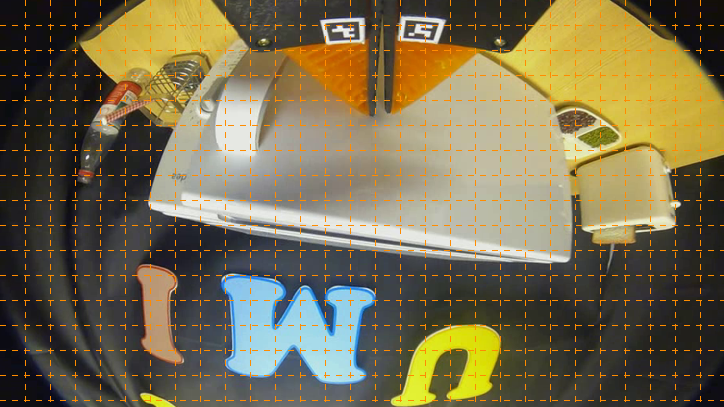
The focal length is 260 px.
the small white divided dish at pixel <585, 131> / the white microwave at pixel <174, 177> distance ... 0.527 metres
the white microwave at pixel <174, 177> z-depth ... 0.165 metres
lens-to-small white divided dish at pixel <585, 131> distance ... 0.291 metres
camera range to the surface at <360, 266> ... 0.529 metres
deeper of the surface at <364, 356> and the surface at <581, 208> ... the surface at <364, 356>
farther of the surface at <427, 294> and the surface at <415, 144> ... the surface at <427, 294>
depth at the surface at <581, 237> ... 0.615 metres
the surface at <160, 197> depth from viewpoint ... 0.159 metres
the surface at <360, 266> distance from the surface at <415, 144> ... 0.427 metres
